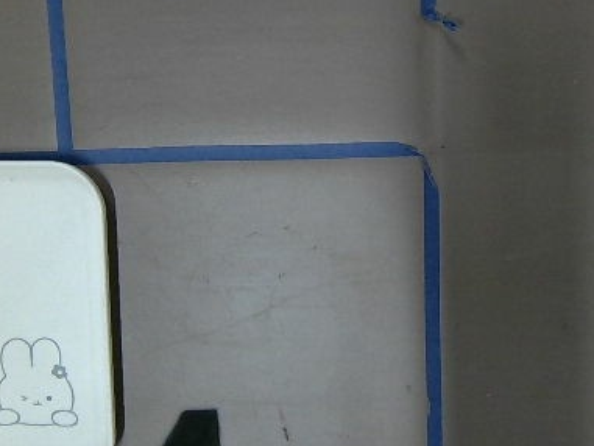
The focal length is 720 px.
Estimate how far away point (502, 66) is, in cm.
46.4
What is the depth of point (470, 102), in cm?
46.7
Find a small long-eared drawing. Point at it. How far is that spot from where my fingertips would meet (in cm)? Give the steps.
Where the fingertips would meet: pixel (446, 423), depth ~ 16.0 cm
Small long-eared drawing: pixel (35, 393), depth ~ 49.3 cm
Forward = object depth - fingertip depth = 49.3 - 16.0 = 33.3 cm
Right of the fingertips ~ -25.5 cm
Down from the fingertips ~ 10.0 cm
Total distance = sqrt(forward**2 + right**2 + down**2) = sqrt(33.3**2 + (-25.5)**2 + 10.0**2) = 43.1 cm
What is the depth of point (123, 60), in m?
0.47
